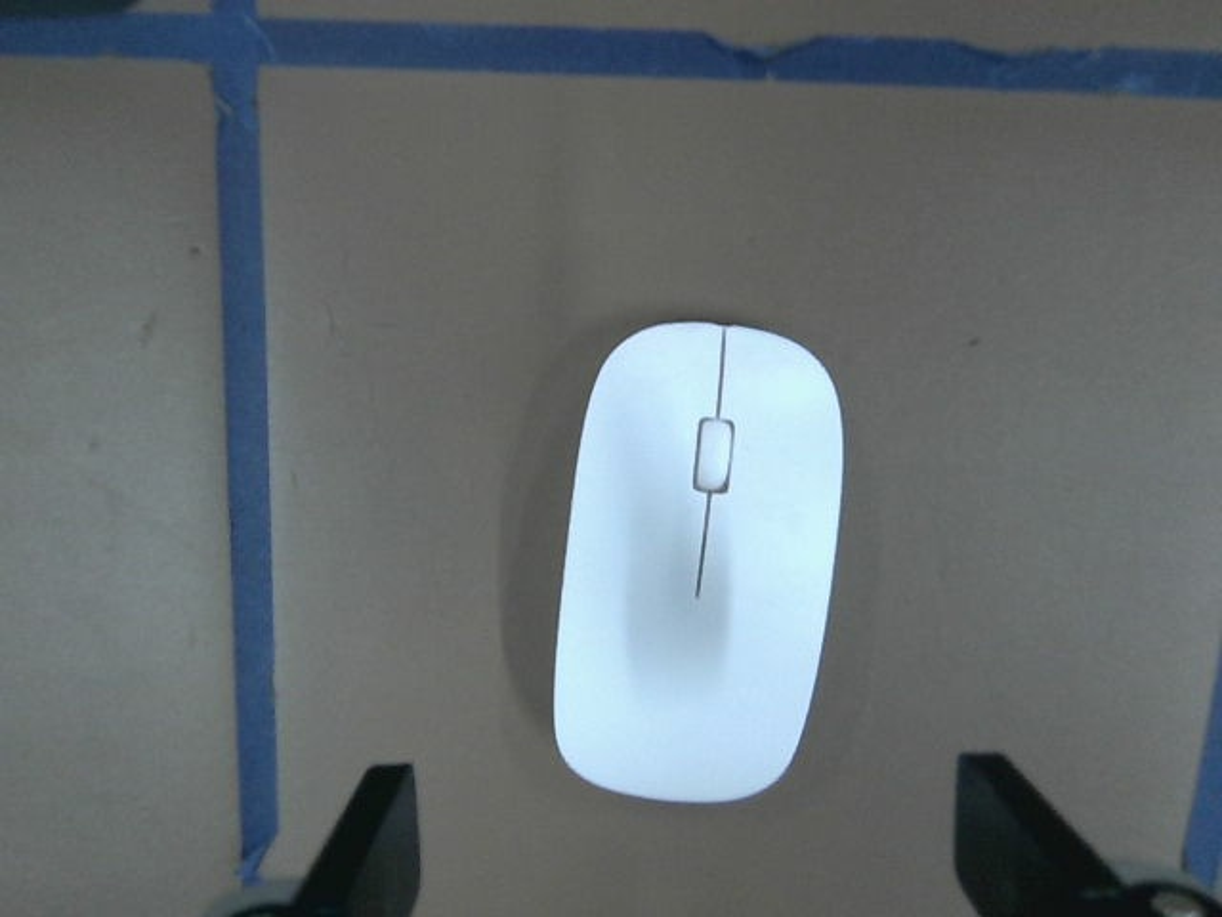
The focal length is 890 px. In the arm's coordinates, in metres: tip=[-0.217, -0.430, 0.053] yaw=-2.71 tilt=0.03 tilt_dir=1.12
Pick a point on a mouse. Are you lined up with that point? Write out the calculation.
Mouse: at (711, 453)
Spot straight below the gripper: (671, 693)
Error right in the image ≈ 0.009 m
Error up in the image ≈ 0.054 m
Image right, in the arm's axes = (cos(yaw), sin(yaw)) = (cos(-2.71), sin(-2.71)) = (-0.908, -0.418)
Image up, in the arm's axes = (-sin(yaw), cos(yaw)) = (0.418, -0.908)
Move = error right × image right + error up × image up = 0.009 × (-0.908, -0.418) + 0.054 × (0.418, -0.908) = (0.014, -0.053) m
Goal = tip + move = (-0.217, -0.430) + (0.014, -0.053) = (-0.203, -0.483) m
Distance to move = √(0.014² + (-0.053)²) = 0.055 m
Lined up (within 0.02 m)? 0.055 ≥ 0.02, so no
